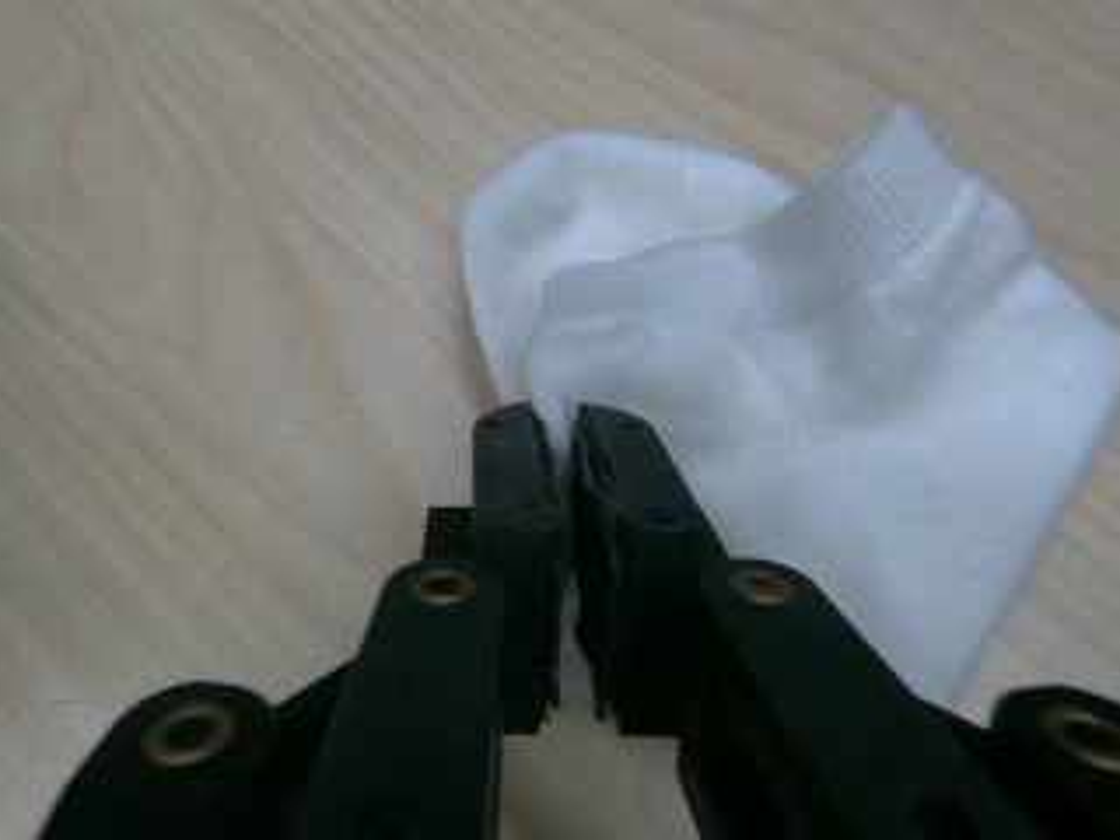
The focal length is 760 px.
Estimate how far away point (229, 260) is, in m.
0.136
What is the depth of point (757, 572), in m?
0.069
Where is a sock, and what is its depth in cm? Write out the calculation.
Position in the image: (869, 369)
Edges: (538, 147), (1066, 503)
Apparent size = sqrt((1066 - 538)^2 + (503 - 147)^2) = 637 px
Real size: about 8.4 cm
Distance = focal length * real size / apparent size = 760 * 8.4 / 637 = 10.0 cm
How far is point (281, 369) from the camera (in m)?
0.128
